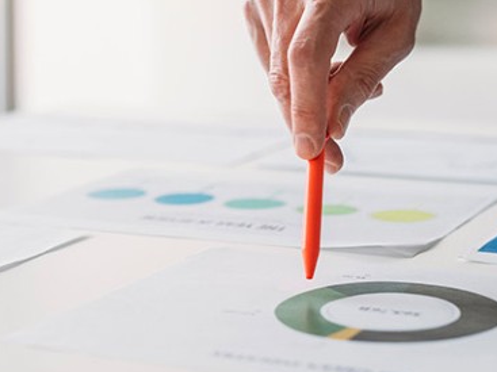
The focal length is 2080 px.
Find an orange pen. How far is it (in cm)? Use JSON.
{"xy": [313, 214], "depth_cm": 107.0}
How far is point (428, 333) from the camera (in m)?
0.98
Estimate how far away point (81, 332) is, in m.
0.99
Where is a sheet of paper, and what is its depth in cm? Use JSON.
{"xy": [262, 208], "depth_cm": 127.0}
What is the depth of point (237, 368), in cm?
93.6
